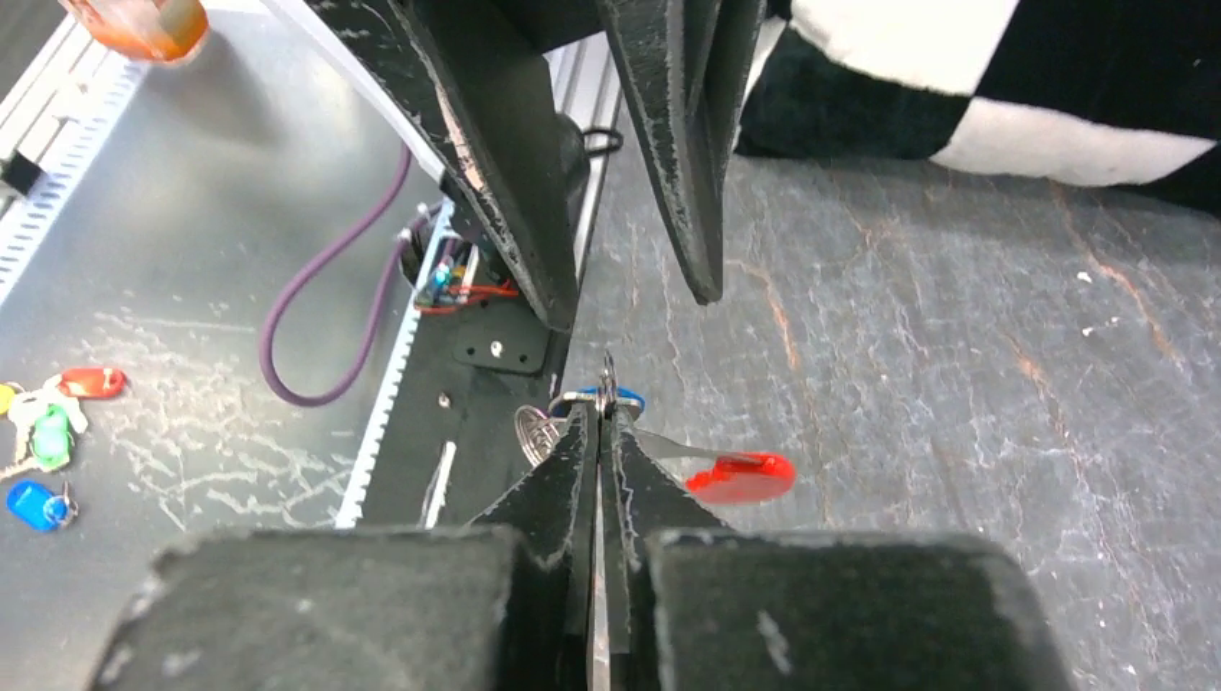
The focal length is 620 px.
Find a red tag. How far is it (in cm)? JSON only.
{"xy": [87, 382], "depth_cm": 46.5}
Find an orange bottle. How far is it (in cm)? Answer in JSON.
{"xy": [154, 29], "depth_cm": 56.8}
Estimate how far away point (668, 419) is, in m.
0.44
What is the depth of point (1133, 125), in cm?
38.2
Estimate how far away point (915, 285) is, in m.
0.47
